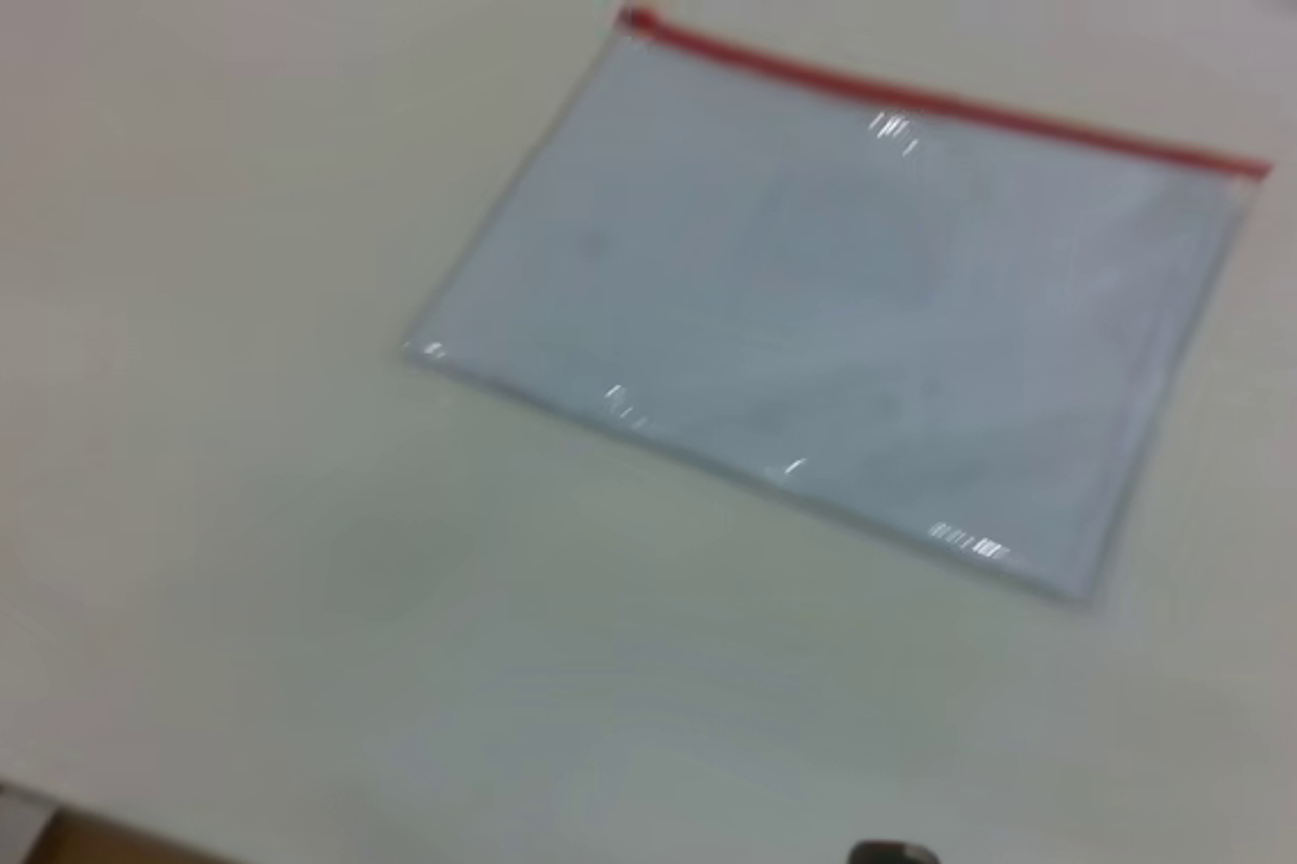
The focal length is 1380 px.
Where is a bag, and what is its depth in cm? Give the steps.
Location: (851, 322)
Opposite edges: (539, 152), (1168, 383)
Span in the image = √((1168 − 539)² + (383 − 152)²) = 670 px
Actual span ≈ 30.8 cm
Depth = focal length × actual span / span in the image = 1380 × 30.8 / 670 = 63.4 cm
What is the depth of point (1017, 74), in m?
0.682
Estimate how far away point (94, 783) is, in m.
0.523
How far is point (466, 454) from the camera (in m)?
0.588
